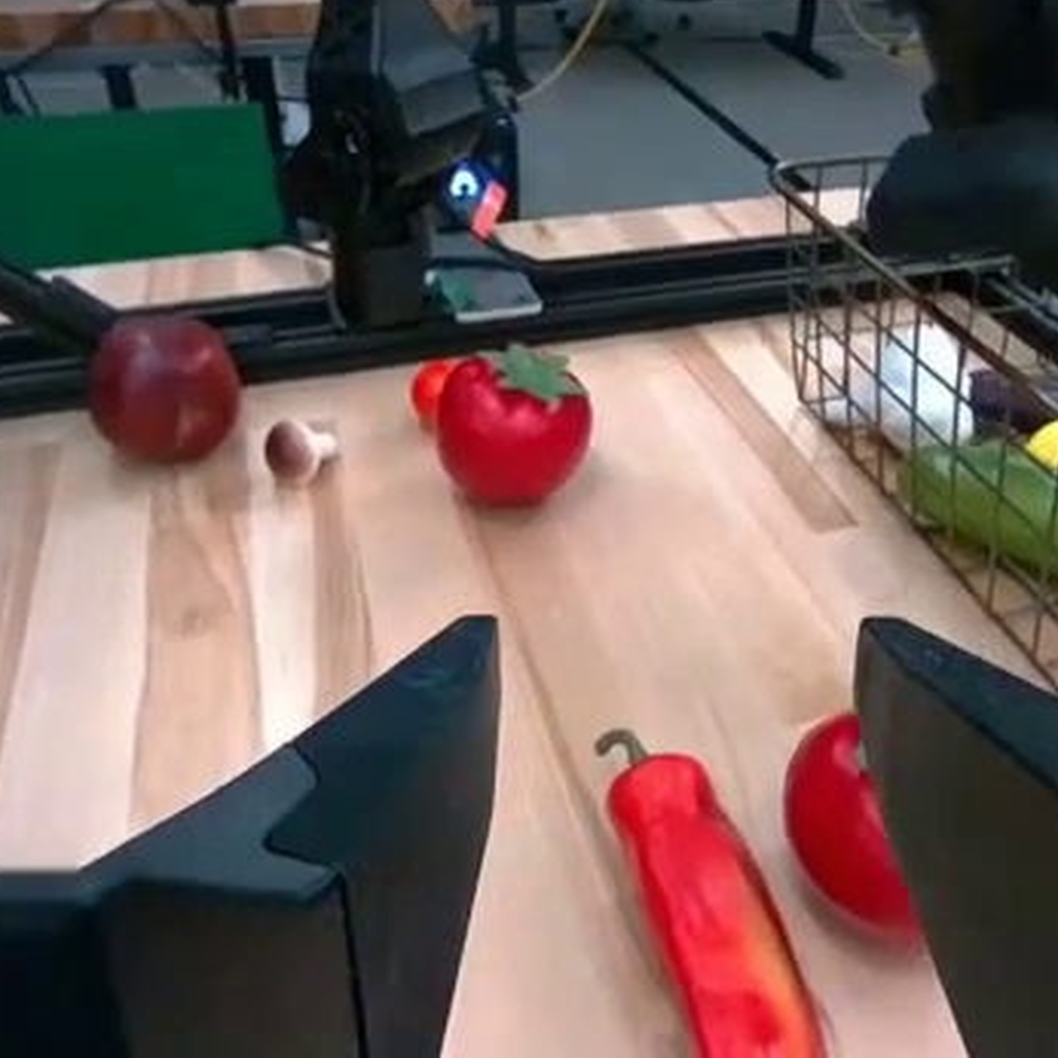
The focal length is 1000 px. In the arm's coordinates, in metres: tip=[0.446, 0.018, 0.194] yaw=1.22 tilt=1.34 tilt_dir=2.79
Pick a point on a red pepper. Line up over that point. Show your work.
Red pepper: pixel (704, 894)
Spot straight below the gripper: below the image
Error right in the image ≈ 0.016 m
Error up in the image ≈ 0.082 m
Image right, in the arm's axes = (cos(yaw), sin(yaw)) = (cos(1.22), sin(1.22)) = (0.344, 0.939)
Image up, in the arm's axes = (-sin(yaw), cos(yaw)) = (-0.939, 0.344)
Move = error right * image right + error up * image up = 0.016 * (0.344, 0.939) + 0.082 * (-0.939, 0.344) = (-0.071, 0.043) m
Goal = tip + move = (0.446, 0.018) + (-0.071, 0.043) = (0.375, 0.061) m
Length of the move = sqrt((-0.071)^2 + 0.043^2) = 0.083 m
Lined up before the move (within 0.02 m)? 0.083 >= 0.02, so no
